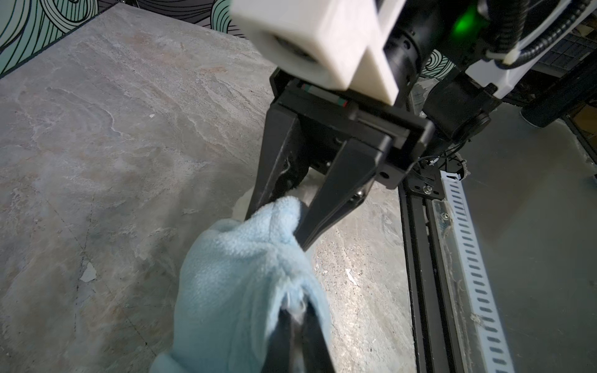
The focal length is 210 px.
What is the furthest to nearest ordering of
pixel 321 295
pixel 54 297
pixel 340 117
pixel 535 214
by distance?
1. pixel 535 214
2. pixel 54 297
3. pixel 340 117
4. pixel 321 295

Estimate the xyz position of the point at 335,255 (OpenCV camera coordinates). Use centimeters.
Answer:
(5.9, 8.4, 29.9)

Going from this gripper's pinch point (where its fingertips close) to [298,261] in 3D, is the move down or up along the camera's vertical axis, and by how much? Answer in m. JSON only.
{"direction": "up", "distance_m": 0.021}

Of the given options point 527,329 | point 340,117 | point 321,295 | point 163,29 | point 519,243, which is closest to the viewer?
point 321,295

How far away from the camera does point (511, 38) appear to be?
0.436ft

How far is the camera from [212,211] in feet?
0.985

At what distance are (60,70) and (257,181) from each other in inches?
20.65

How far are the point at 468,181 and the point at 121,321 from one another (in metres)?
0.583

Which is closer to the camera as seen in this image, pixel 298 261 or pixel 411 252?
pixel 298 261

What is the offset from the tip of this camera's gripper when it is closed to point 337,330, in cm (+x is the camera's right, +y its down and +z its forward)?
(5.4, 10.6, 15.9)

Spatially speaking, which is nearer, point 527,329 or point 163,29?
point 527,329

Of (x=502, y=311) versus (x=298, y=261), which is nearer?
(x=298, y=261)

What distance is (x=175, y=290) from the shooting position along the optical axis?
24.6 centimetres

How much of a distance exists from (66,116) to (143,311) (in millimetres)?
331

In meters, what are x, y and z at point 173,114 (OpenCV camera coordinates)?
(-0.218, -0.131, 0.376)

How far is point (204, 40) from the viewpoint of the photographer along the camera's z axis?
1.657 ft

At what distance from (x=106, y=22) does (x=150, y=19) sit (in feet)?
0.298

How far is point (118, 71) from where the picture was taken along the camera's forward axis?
40.8 cm

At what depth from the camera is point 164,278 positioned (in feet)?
0.821

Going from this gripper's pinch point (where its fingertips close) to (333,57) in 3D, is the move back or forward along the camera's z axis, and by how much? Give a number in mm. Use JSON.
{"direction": "back", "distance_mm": 40}

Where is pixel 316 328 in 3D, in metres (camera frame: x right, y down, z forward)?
(0.008, 0.046, 0.075)

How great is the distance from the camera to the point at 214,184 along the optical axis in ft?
1.057

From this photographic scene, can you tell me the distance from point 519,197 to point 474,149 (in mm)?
120

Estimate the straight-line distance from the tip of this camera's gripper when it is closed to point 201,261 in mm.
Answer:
51

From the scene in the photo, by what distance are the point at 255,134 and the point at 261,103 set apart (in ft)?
0.273

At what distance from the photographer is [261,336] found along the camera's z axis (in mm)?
77

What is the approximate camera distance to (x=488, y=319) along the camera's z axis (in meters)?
0.287
